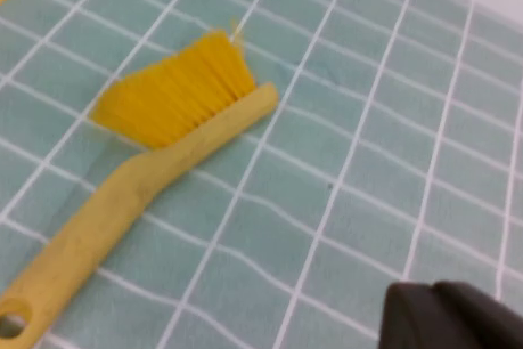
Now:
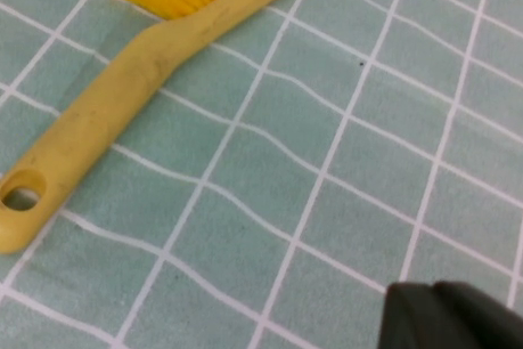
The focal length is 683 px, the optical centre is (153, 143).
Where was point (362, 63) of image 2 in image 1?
[331, 186]
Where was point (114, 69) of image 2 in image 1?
[99, 197]
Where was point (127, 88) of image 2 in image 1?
[110, 215]
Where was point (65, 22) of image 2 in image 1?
[53, 151]
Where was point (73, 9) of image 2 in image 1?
[61, 139]
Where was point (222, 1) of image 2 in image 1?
[199, 132]
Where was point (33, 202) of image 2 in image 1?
[20, 328]
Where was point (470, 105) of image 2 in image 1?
[433, 224]
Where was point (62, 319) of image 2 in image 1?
out of view
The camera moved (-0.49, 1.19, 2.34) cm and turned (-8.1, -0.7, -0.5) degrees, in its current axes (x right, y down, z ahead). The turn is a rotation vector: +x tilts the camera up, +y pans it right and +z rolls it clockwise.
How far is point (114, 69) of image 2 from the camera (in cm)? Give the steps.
In image 1: (99, 197)
Lens distortion: small
With the camera's turn undone = (99, 197) rotated by (8.1, 0.7, 0.5) degrees = (107, 100)
Parallax in y = 100 - 69 = 31 px
Pixels from centre = 100 - 143 = -43 px
Depth = (focal length · move down - pixels from centre · move ahead) / parallax = (683 · 1.19 - (-43) · 2.34) / 31 = (812.77 - (-100.62)) / 31 = 913.39 / 31 = 29.5 cm
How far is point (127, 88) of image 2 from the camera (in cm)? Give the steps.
In image 1: (110, 215)
Lens distortion: small
With the camera's turn undone = (110, 215) rotated by (8.1, 0.7, 0.5) degrees = (118, 118)
Parallax in y = 118 - 88 = 30 px
Pixels from centre = 118 - 143 = -25 px
Depth = (focal length · move down - pixels from centre · move ahead) / parallax = (683 · 1.19 - (-25) · 2.34) / 30 = (812.77 - (-58.5)) / 30 = 871.27 / 30 = 29.0 cm
